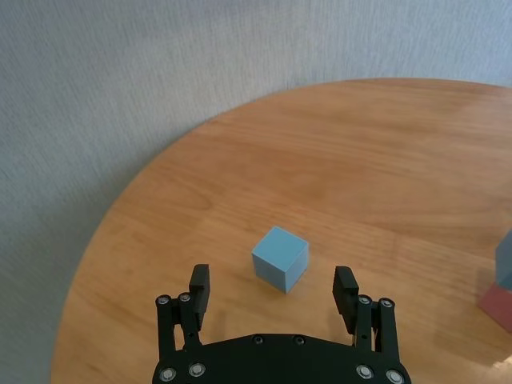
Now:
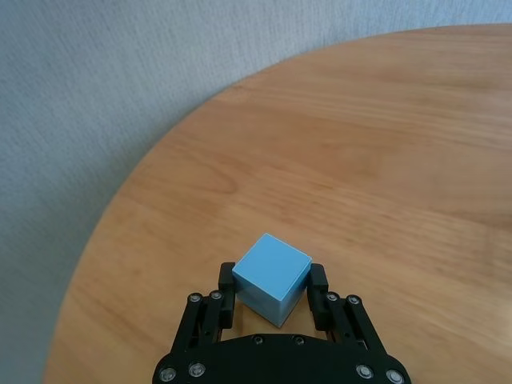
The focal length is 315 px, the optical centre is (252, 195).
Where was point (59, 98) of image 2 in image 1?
[62, 129]
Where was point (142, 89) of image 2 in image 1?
[133, 122]
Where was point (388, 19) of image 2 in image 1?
[341, 69]
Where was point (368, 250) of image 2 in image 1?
[310, 251]
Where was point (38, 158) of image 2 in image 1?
[39, 179]
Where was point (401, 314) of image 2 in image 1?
[330, 295]
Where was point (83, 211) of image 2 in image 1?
[74, 226]
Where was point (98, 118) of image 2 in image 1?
[93, 146]
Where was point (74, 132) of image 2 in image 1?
[72, 157]
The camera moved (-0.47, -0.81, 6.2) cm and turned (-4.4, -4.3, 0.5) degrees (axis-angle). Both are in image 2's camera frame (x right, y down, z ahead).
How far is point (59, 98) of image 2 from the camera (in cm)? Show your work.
In image 1: (62, 129)
Lens distortion: small
With the camera's turn undone = (62, 129) rotated by (4.4, 4.3, -0.5) degrees = (89, 108)
Disparity in x = 89 - 59 = 30 px
Pixels from centre = 89 - 252 = -163 px
Depth = (focal length · move right - pixels from centre · move ahead) / disparity = (315 · (-0.47) - (-163) · 6.2) / 30 = (-148.05 - (-1010.6)) / 30 = 862.55 / 30 = 28.8 cm
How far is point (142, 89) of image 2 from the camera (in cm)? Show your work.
In image 1: (133, 122)
Lens distortion: small
With the camera's turn undone = (133, 122) rotated by (4.4, 4.3, -0.5) degrees = (156, 99)
Disparity in x = 156 - 142 = 14 px
Pixels from centre = 156 - 252 = -96 px
Depth = (focal length · move right - pixels from centre · move ahead) / disparity = (315 · (-0.47) - (-96) · 6.2) / 14 = (-148.05 - (-595.2)) / 14 = 447.15 / 14 = 31.9 cm
